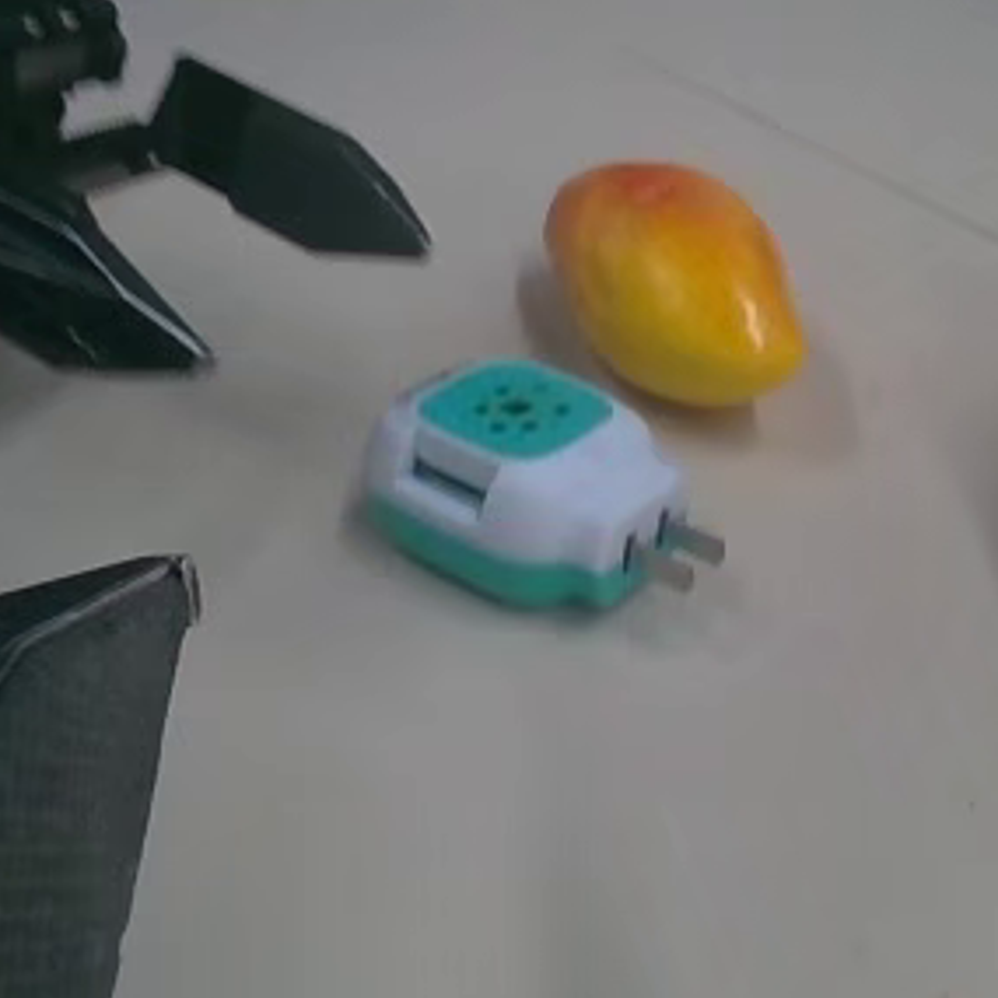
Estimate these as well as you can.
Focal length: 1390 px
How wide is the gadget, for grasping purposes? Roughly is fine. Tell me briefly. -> 7 cm or so.
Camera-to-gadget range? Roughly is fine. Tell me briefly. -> Its depth is about 27 cm.
